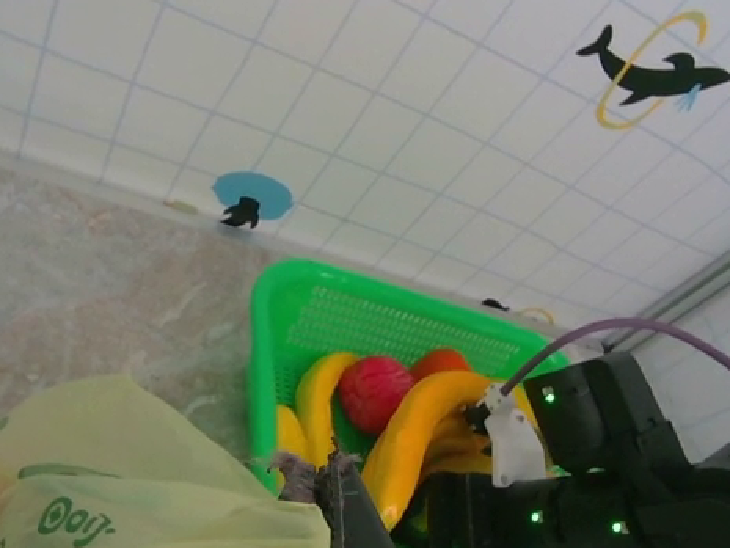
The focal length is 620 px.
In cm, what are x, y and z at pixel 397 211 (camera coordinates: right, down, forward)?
(3.7, -7.2, 71.9)

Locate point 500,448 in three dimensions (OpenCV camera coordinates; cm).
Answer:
(10.0, 13.1, 46.8)

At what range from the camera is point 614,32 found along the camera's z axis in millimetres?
594

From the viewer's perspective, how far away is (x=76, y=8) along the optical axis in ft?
1.596

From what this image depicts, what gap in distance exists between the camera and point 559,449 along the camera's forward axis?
39.6cm

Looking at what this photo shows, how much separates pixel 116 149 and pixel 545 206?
488 mm

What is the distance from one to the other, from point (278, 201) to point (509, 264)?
0.325 metres

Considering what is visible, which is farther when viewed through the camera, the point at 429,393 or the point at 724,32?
the point at 724,32

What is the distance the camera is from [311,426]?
0.494m

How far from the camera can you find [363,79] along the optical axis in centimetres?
58.4

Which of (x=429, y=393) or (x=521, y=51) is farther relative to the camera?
(x=521, y=51)

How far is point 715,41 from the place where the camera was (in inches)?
24.42

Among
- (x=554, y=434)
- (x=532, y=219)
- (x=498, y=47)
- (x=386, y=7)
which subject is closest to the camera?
(x=554, y=434)

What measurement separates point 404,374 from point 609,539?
0.218 metres

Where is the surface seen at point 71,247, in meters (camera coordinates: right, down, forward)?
(-0.259, -0.024, 0.523)

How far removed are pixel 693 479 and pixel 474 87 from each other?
0.400m

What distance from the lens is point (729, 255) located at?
86.7 cm

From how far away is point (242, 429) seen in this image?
1.653 feet

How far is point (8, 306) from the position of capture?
0.454 m

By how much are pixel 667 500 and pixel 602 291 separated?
1.894 ft

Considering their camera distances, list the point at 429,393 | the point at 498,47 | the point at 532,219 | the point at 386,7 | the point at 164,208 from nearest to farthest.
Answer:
the point at 429,393, the point at 386,7, the point at 498,47, the point at 164,208, the point at 532,219

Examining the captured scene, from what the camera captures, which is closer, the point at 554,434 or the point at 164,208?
the point at 554,434

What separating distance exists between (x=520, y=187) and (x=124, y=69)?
0.442 m
